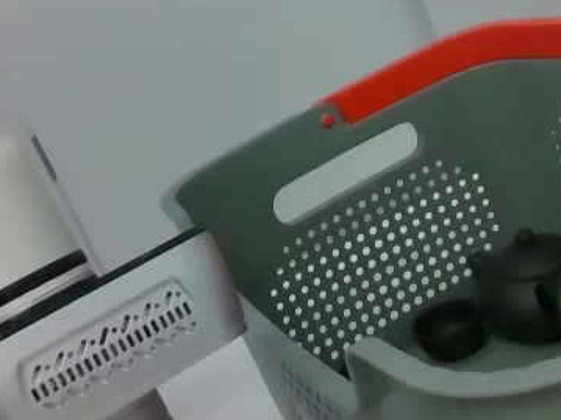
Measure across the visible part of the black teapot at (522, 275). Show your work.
Physical span ~ 6.9 cm
Endpoints: (507, 337), (533, 231)
Apparent span = sqrt((533 - 507)**2 + (337 - 231)**2) = 109 px
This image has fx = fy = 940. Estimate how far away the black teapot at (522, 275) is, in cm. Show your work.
Distance from the camera = focal length * physical span / apparent span = 940 * 6.9 / 109 = 59.5 cm
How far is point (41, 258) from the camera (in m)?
0.39
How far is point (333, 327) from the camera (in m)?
0.62
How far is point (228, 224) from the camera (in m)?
0.58
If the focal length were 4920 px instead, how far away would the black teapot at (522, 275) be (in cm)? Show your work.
Distance from the camera = focal length * physical span / apparent span = 4920 * 6.9 / 109 = 311.4 cm
